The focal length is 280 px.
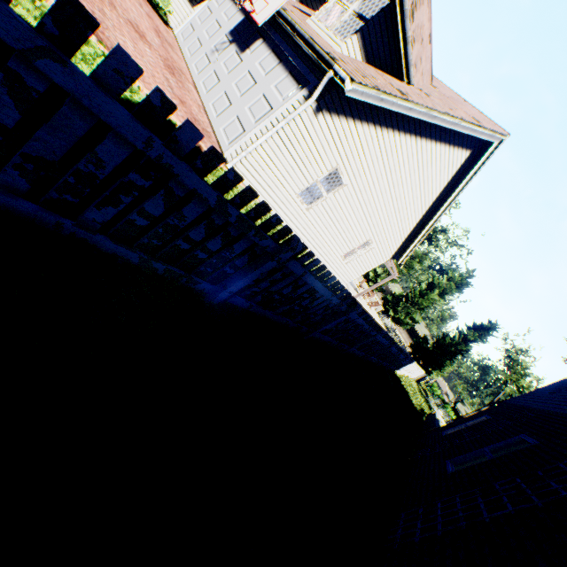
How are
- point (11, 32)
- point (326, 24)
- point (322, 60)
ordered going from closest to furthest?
point (11, 32)
point (322, 60)
point (326, 24)

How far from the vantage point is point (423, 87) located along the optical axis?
909 centimetres

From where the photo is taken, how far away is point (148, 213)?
6.48 ft

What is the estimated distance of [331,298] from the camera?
4.28m

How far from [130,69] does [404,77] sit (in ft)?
30.9

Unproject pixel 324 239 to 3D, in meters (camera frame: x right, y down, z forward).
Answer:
(1.68, -1.79, 11.59)

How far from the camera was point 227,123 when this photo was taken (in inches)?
327

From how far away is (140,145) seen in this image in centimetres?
155

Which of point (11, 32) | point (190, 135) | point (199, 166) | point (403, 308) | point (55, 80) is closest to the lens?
point (11, 32)

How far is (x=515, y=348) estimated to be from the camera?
1893 inches

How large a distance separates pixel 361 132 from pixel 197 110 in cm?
483

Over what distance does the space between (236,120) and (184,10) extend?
8.33m

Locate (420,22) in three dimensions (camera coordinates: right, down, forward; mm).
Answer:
(3715, -7082, 7695)

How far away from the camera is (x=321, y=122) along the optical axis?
7230 mm

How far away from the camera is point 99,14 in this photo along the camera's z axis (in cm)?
552

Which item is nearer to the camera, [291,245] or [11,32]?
[11,32]

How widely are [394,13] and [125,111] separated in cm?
856

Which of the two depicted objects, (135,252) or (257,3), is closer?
(135,252)

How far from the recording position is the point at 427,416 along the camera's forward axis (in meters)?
18.5

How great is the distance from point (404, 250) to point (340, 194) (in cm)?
667

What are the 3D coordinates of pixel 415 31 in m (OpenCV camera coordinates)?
(3.46, -6.62, 7.45)

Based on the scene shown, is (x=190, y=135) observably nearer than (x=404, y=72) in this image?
Yes

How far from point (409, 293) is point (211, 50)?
122 feet
